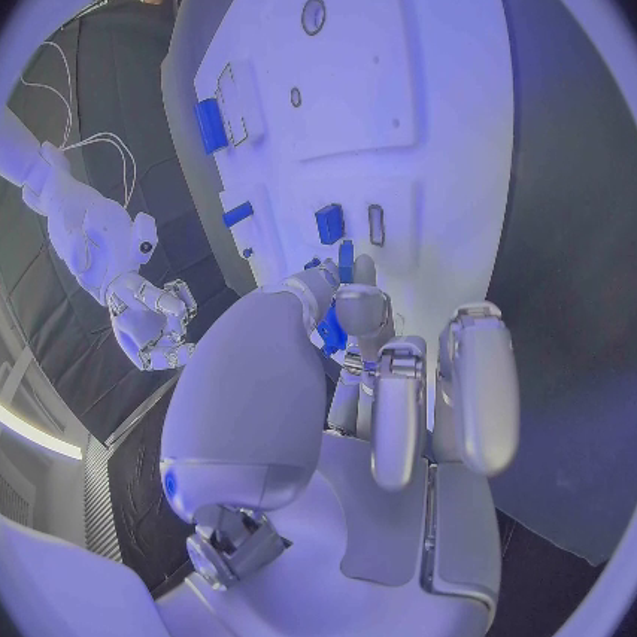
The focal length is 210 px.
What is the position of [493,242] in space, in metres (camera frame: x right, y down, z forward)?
(0.093, -0.033, 0.081)

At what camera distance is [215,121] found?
19.3 centimetres

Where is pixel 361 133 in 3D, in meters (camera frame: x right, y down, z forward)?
(0.026, -0.088, 0.100)

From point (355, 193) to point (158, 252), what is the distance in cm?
114.5

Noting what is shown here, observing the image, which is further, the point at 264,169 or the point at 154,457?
the point at 154,457

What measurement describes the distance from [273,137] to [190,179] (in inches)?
20.17

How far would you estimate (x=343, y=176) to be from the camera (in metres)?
0.13

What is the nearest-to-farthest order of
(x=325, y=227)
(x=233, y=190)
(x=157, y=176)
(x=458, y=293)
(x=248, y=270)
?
1. (x=458, y=293)
2. (x=325, y=227)
3. (x=233, y=190)
4. (x=248, y=270)
5. (x=157, y=176)

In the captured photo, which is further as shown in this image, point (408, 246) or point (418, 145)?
point (408, 246)

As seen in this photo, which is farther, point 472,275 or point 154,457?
point 154,457

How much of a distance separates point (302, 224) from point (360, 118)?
0.349 ft

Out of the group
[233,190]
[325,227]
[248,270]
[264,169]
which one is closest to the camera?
[325,227]

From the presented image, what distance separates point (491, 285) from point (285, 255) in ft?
0.77

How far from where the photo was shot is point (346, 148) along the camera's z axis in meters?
0.11

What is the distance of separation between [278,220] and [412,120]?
182 millimetres

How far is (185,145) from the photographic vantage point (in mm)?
392

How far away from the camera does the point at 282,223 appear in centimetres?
22.6

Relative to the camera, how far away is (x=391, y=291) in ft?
0.52

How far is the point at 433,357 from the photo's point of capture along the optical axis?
0.518 ft

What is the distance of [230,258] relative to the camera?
0.53m

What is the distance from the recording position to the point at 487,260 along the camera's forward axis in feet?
0.29

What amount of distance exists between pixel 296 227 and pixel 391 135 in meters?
0.14

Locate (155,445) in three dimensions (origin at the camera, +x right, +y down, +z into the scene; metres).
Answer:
(-0.856, 0.533, 0.781)
